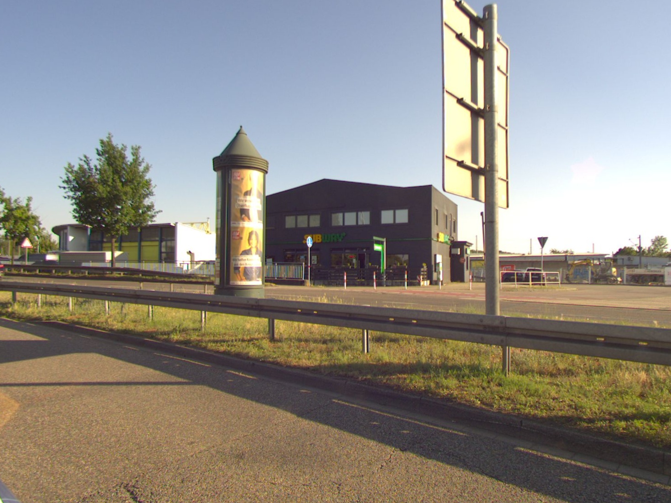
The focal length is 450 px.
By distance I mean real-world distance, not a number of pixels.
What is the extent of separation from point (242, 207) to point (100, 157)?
79.9 feet

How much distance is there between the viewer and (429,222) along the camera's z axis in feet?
112

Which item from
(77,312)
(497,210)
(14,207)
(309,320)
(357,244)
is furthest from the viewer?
(14,207)

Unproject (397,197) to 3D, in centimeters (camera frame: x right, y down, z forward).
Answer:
(487, -404, 3502)

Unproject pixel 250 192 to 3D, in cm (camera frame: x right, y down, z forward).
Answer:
(-253, -172, 1383)

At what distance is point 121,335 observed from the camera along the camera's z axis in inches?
347

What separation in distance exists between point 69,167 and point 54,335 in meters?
25.6

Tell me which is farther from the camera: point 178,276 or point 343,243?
point 343,243

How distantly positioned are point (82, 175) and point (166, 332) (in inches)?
1139

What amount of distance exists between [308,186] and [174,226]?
25.9 meters

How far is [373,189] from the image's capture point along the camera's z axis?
35865 mm

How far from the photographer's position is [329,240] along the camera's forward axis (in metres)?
37.3

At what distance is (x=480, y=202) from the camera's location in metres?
7.61

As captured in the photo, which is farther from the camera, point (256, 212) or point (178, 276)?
point (178, 276)

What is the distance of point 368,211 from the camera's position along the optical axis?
36.0 metres

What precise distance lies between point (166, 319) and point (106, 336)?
1193 mm

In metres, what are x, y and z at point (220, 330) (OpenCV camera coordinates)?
(-2.27, 1.52, 9.06)

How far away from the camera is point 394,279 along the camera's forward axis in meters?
31.6

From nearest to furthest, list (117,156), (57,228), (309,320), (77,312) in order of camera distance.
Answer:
(309,320) < (77,312) < (117,156) < (57,228)

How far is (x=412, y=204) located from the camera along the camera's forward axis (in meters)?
34.5

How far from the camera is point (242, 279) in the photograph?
13552 millimetres

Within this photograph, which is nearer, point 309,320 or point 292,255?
point 309,320

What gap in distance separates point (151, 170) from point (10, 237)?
1526cm
